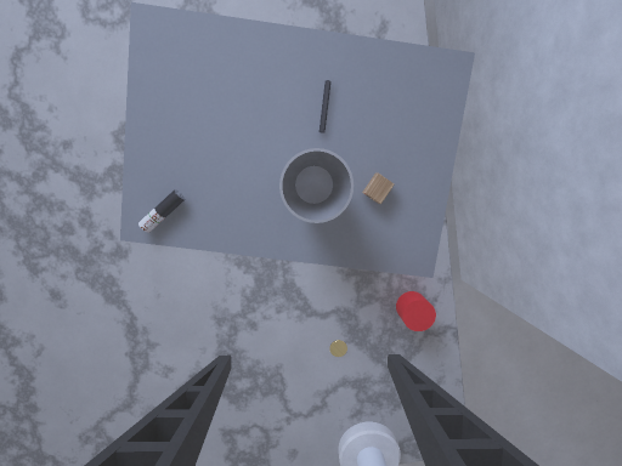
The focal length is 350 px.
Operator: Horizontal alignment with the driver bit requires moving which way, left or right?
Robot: Right
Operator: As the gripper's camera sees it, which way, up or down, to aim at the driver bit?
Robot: Up
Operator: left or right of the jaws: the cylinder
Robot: Right
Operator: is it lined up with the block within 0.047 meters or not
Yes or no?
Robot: No
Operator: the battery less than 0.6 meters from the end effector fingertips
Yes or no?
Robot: Yes
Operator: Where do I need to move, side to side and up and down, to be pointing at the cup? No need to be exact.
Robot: Right 0.01 meters, up 0.07 meters
